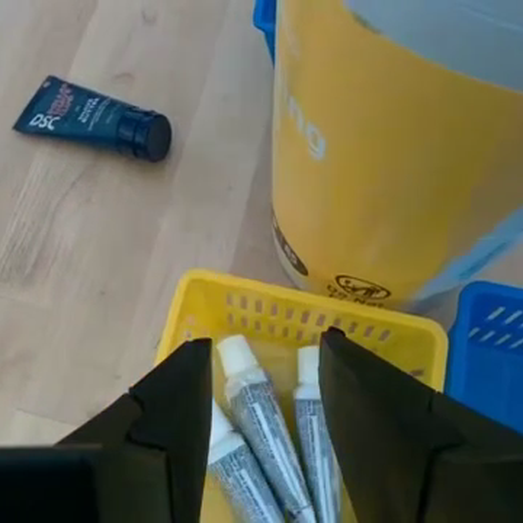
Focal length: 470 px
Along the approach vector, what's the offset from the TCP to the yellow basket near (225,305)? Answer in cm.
10.2 cm

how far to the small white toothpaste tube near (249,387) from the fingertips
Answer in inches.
4.5 in

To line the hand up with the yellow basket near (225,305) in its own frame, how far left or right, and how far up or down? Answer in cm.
Left 0.7 cm / down 3.6 cm

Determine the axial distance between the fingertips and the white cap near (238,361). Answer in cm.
10.0 cm

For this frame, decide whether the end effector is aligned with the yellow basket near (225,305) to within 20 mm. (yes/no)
No

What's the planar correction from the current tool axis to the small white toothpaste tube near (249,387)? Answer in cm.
Right 0.4 cm / down 7.1 cm

